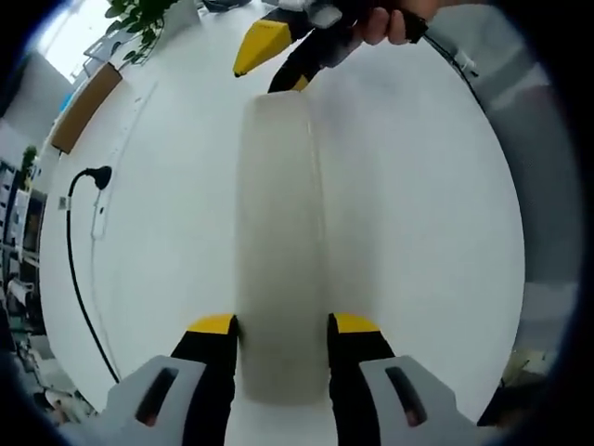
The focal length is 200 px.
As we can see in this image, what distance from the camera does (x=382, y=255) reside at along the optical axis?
0.453ft

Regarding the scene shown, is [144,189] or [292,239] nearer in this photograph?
[292,239]

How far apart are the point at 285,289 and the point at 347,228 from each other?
7.3 centimetres

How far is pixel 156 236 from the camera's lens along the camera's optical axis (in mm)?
163

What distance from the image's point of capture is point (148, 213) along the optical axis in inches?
6.69

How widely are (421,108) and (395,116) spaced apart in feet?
0.165

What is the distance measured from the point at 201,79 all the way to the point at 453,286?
0.398 m

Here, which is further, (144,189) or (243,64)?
(144,189)

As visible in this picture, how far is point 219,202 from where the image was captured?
0.162 metres

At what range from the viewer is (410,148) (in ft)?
0.505

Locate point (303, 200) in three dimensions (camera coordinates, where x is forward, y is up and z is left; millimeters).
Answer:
(104, 13, -7)

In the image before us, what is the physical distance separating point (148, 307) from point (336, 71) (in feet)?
1.124

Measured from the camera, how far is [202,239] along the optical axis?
156mm

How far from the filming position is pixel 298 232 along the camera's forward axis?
10.2 cm

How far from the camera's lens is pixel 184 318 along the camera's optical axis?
0.472 ft

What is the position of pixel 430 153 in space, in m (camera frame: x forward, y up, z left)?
(0.151, 0.072, -0.139)

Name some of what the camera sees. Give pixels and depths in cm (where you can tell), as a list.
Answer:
- white table [418,214]: 14.1 cm
- plug [97,175]
- cutlery case [281,242]: 10.2 cm

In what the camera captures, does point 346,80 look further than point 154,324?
Yes
